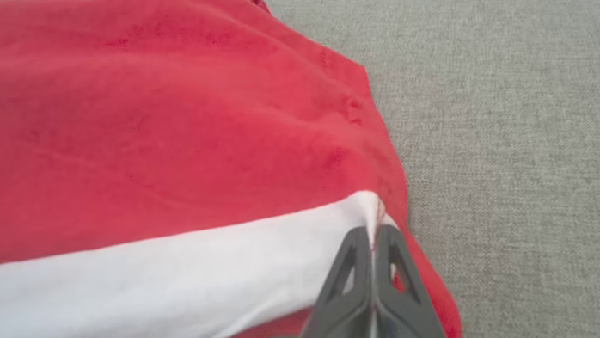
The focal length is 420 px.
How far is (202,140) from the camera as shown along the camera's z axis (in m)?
0.161

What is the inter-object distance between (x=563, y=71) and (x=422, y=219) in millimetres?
89

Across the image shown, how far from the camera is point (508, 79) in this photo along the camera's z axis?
0.532ft

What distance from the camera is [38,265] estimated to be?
154 millimetres

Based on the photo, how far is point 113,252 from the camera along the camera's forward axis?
0.493 feet

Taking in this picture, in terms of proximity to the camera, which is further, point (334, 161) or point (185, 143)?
point (185, 143)

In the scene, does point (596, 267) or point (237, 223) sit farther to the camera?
point (237, 223)

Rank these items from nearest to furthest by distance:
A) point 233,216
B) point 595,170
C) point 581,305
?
point 581,305, point 595,170, point 233,216

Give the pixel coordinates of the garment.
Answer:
(95, 110)

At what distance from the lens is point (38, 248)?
157mm

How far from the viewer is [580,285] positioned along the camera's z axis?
98mm

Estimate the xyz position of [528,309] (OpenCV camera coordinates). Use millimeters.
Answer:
(60, 37, 99)

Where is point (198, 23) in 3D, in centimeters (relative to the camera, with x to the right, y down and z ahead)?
(-3.9, -5.7, 18.9)

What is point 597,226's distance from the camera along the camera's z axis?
108 mm

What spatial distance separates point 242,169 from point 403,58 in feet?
0.300

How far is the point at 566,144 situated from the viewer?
0.131 metres

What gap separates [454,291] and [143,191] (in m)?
0.113

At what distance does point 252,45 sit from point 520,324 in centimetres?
14.7
